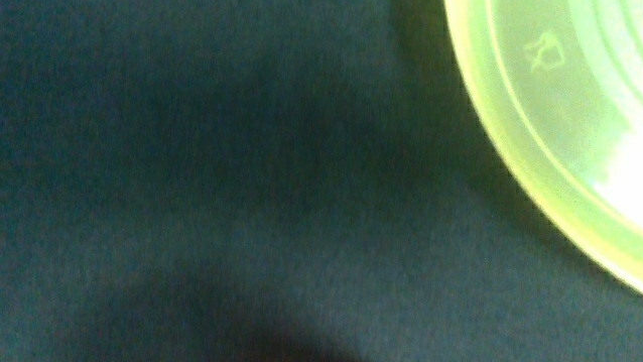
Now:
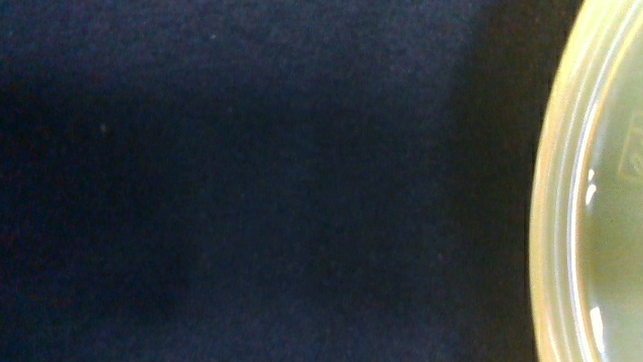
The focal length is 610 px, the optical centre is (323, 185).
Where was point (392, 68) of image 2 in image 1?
out of view
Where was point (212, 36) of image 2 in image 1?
out of view
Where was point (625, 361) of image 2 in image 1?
[508, 15]
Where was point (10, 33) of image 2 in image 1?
out of view
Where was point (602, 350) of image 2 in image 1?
[493, 5]
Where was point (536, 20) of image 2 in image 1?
out of view
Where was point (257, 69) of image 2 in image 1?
out of view
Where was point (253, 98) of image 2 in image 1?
out of view
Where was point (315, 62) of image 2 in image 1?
out of view
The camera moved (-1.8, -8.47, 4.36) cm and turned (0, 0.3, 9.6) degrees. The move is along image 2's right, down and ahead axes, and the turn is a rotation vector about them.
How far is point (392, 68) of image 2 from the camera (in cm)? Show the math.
In image 1: out of view, so can't triangulate
Estimated depth ≈ 11.9 cm
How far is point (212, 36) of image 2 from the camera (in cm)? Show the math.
In image 1: out of view, so can't triangulate
Estimated depth ≈ 12.0 cm
